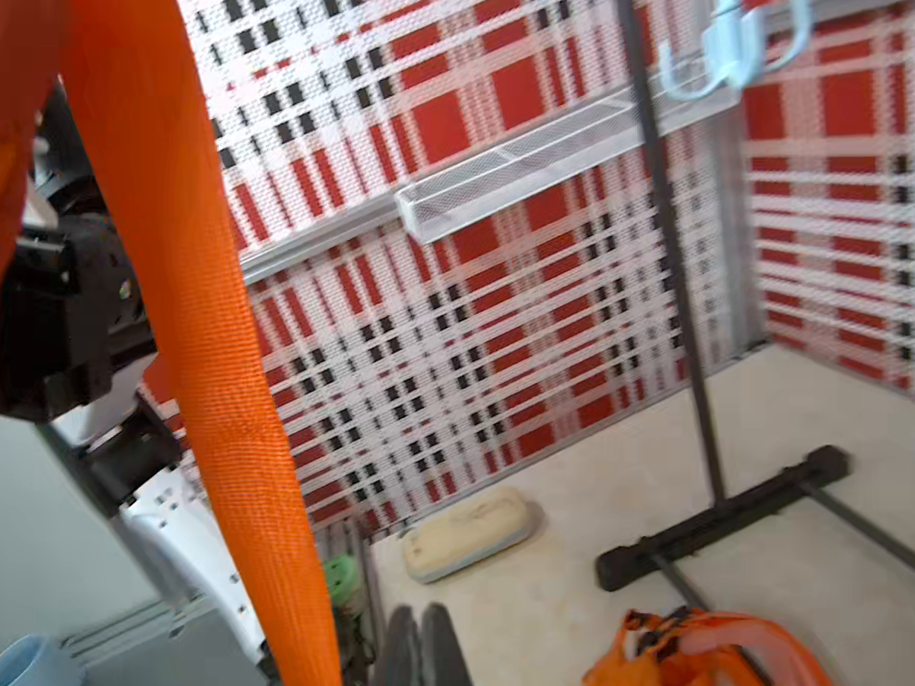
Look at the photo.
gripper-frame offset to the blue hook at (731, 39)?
right by 7.8 in; up by 4.2 in; forward by 11.9 in

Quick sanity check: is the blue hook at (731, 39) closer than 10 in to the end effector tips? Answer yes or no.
no

